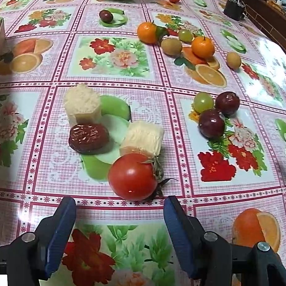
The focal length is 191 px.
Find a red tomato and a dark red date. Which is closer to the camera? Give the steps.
Red tomato: pixel (132, 176), depth ≈ 11.4 cm
Dark red date: pixel (88, 138), depth ≈ 14.0 cm
Compare the depths: 11.4 < 14.0
Closer: red tomato
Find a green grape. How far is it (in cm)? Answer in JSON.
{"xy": [203, 102], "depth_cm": 17.3}
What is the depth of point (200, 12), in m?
0.355
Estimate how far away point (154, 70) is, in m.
0.211
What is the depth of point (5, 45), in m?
0.223
